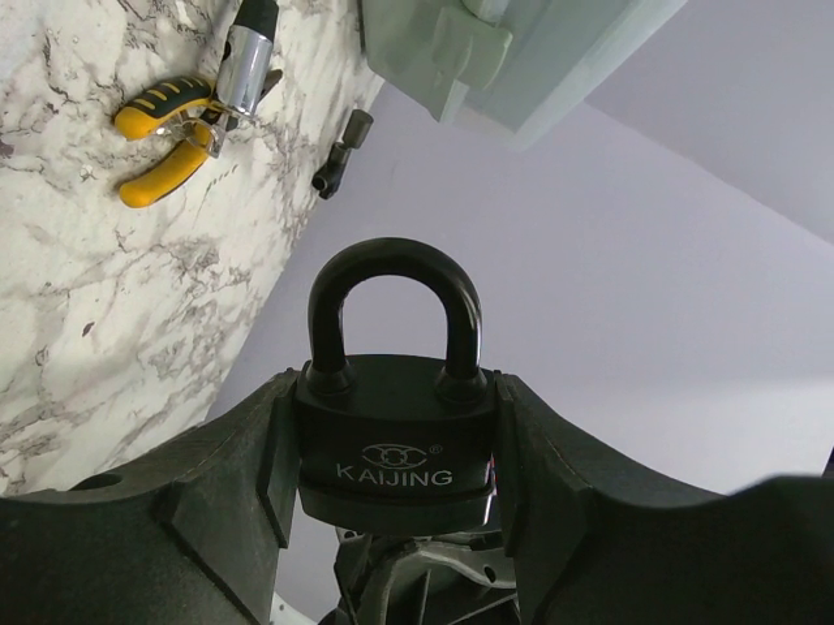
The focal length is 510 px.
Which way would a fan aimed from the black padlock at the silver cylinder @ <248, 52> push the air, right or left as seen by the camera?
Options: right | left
left

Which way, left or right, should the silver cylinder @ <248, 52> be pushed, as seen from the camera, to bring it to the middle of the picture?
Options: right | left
right

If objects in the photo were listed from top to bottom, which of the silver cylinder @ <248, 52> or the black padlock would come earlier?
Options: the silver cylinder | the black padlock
the silver cylinder

